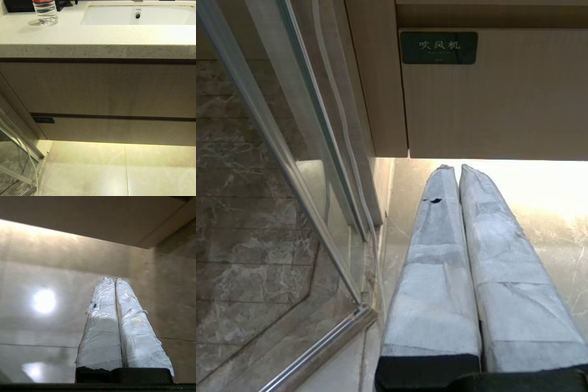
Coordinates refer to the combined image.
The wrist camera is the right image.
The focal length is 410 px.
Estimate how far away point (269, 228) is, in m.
0.811
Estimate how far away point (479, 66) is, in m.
0.539
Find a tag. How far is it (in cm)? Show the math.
Location: (439, 47)
Endpoints: (399, 47), (476, 48)
Size in the image = sqrt((476 - 399)**2 + (48 - 47)**2) = 77 px
Actual size ~ 9.6 cm
Depth = focal length * actual size / size in the image = 410 * 9.6 / 77 = 51.1 cm
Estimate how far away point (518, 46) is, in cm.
51.4
